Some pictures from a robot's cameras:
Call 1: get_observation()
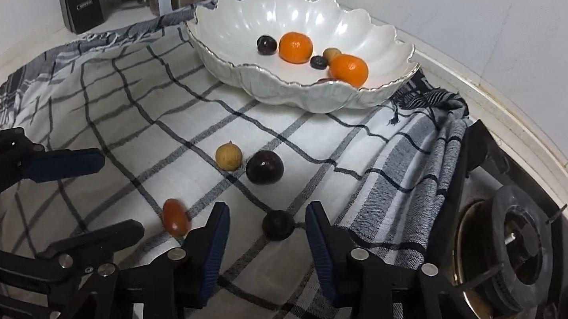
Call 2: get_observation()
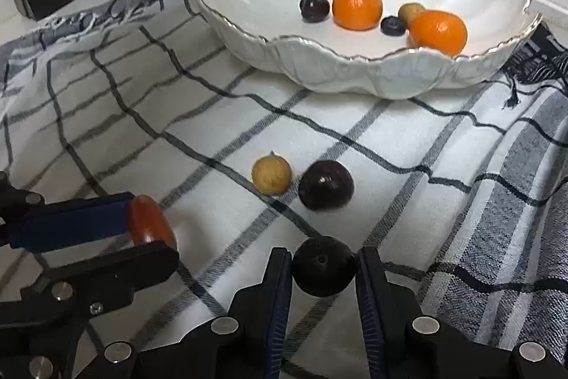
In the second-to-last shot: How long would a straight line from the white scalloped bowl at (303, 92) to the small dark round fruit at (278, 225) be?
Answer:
approx. 0.102 m
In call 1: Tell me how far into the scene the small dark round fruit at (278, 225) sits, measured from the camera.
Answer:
approx. 0.157 m
